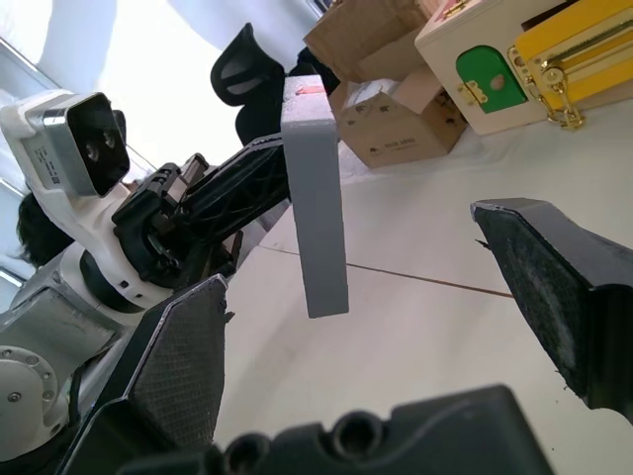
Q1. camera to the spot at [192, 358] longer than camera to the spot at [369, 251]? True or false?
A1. False

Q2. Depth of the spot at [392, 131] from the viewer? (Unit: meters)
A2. 0.469 meters

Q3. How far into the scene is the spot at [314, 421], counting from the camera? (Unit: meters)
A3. 0.278 meters

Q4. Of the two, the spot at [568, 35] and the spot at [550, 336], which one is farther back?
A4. The spot at [568, 35]

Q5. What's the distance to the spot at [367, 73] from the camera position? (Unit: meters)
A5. 0.548 meters

